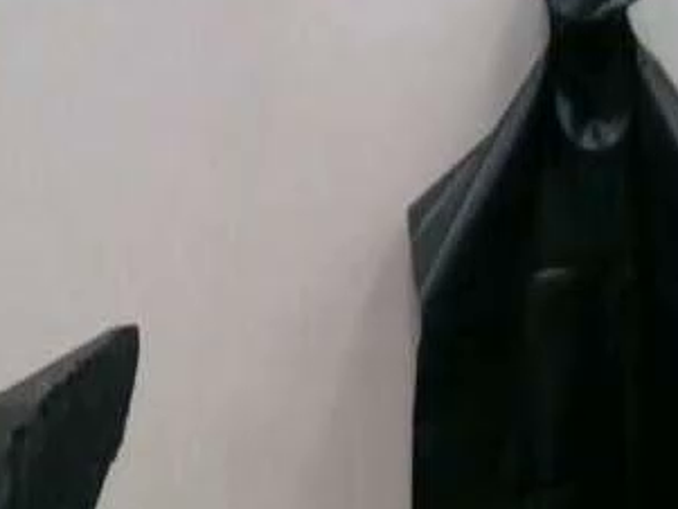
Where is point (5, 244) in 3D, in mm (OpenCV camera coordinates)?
(-229, -4, 511)

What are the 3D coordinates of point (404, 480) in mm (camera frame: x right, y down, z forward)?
(49, 127, 534)

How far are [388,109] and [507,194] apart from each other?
94 millimetres

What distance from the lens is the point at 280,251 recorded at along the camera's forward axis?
518 mm

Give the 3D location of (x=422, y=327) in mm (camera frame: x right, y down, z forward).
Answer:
(53, 35, 459)

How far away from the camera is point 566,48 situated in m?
0.49

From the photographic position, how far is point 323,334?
1.714 ft

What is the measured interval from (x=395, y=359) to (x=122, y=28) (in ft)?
0.83

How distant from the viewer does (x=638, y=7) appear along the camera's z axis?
1.690 ft

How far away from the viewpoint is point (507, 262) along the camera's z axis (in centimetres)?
49.8

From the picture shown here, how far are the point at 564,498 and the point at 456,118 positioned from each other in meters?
0.22

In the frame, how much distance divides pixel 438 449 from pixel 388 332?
0.257 feet

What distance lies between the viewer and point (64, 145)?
20.02 inches

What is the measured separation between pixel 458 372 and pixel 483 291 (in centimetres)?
4.4

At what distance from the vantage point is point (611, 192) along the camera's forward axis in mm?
504

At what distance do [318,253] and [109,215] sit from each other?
0.15 metres

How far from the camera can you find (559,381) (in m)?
0.52

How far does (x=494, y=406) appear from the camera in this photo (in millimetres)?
499
